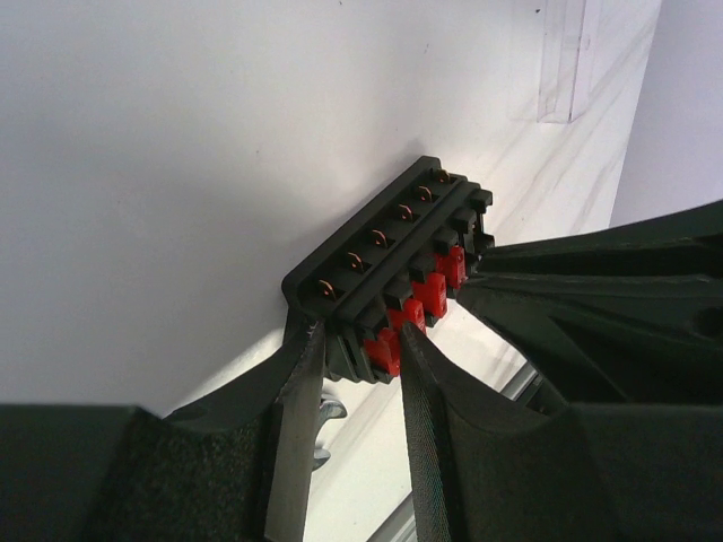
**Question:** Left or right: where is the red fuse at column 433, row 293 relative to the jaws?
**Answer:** right

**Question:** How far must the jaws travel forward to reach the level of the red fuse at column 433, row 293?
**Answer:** 1.9 cm

